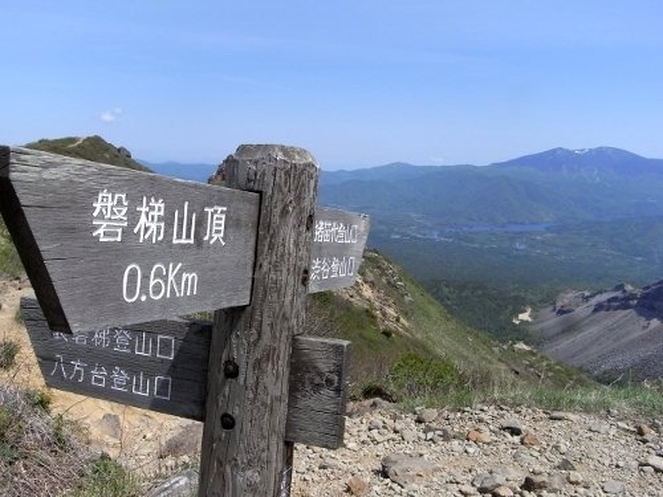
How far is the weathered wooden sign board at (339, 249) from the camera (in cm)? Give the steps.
Edges: (344, 209), (333, 291)
Real span: about 32.9 cm
Apparent span = sqrt((344 - 333)^2 + (291 - 209)^2) = 83 px
Focal length: about 710 px
Depth = focal length * real span / apparent span = 710 * 32.9 / 83 = 281.4 cm
